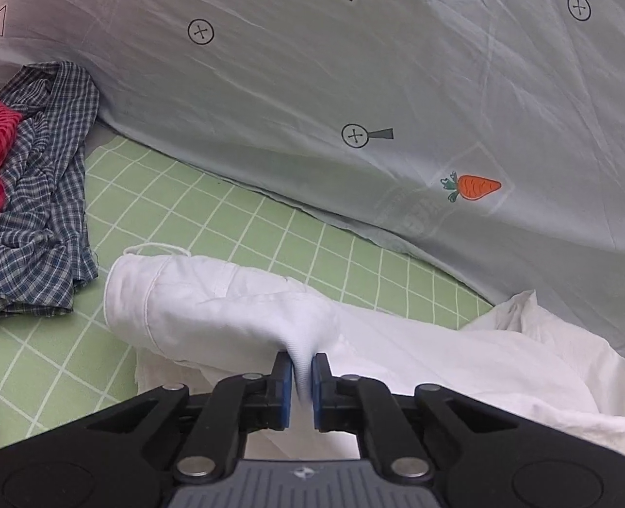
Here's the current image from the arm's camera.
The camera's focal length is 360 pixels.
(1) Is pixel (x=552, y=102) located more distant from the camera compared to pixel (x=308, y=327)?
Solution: yes
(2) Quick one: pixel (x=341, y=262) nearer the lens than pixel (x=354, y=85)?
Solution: no
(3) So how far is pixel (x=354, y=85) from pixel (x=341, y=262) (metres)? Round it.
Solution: 0.19
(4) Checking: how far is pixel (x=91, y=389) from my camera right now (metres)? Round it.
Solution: 0.21
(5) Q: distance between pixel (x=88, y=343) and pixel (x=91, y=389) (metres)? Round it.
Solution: 0.04
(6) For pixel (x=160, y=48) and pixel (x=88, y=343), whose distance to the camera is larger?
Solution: pixel (x=160, y=48)
